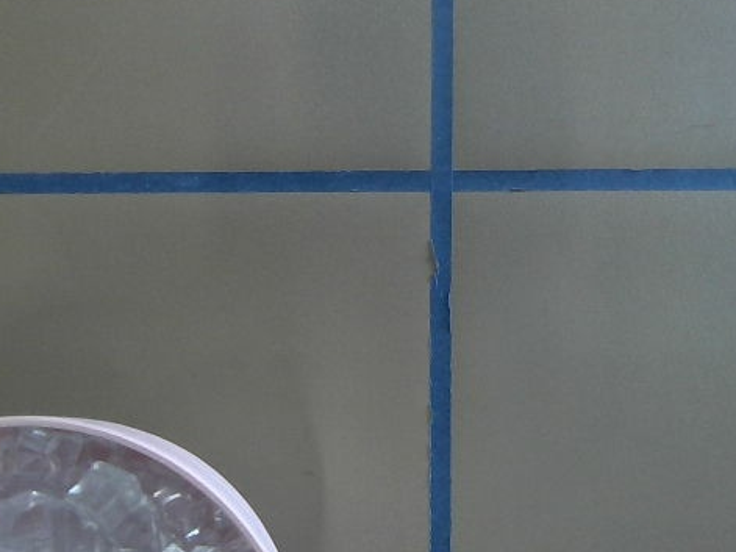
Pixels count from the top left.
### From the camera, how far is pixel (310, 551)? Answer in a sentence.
The range from the camera to pixel (310, 551) is 34.4 cm.

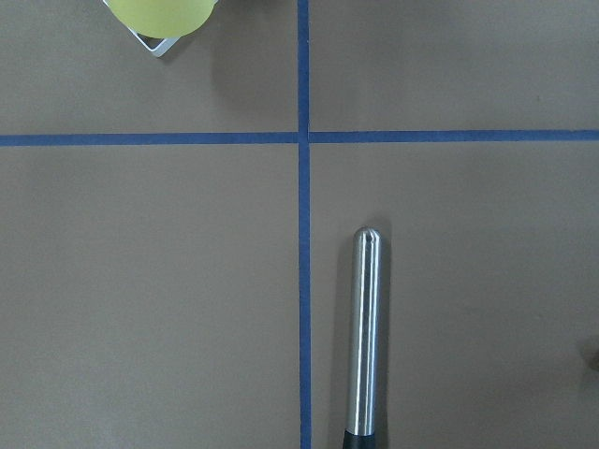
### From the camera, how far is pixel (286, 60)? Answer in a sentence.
The range from the camera to pixel (286, 60) is 38.0 cm.

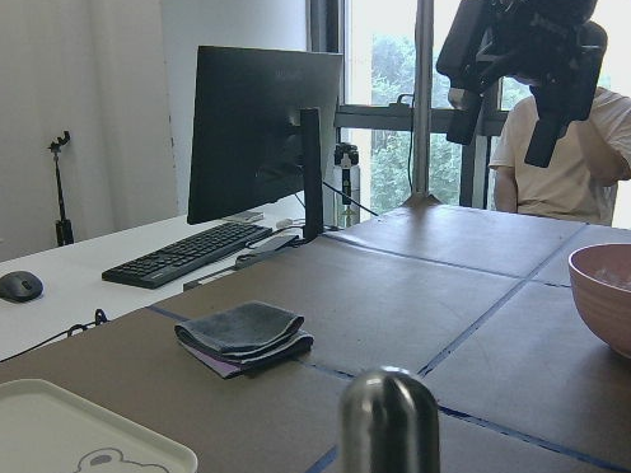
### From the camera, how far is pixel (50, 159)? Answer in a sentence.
The range from the camera to pixel (50, 159) is 283.4 cm.

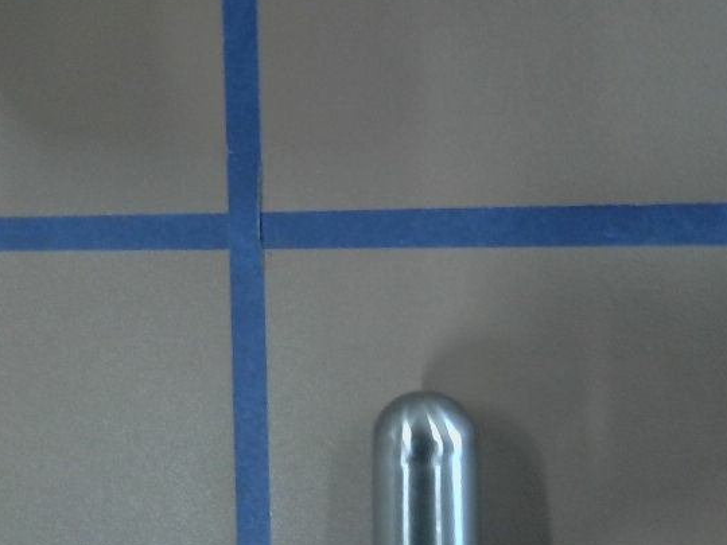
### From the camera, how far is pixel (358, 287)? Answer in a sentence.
The range from the camera to pixel (358, 287) is 16.1 cm.

